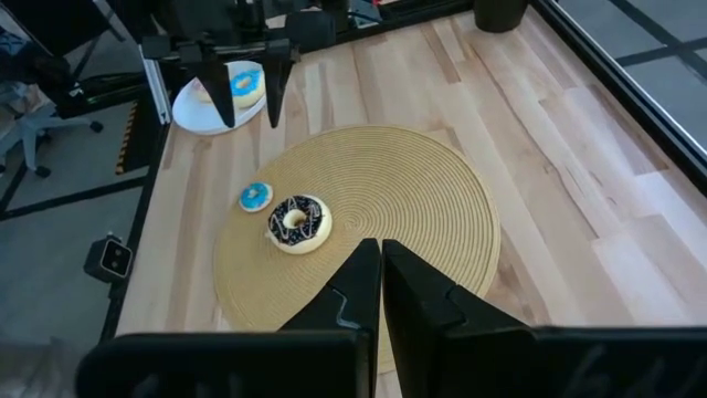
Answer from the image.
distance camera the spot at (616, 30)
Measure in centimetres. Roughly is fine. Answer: 184
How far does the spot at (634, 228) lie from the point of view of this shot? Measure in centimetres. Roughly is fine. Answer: 39
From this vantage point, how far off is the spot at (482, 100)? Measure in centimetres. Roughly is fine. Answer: 56
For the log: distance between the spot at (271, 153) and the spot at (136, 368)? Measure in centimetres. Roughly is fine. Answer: 57
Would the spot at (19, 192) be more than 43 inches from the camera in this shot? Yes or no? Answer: yes
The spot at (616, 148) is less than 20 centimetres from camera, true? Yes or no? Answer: no
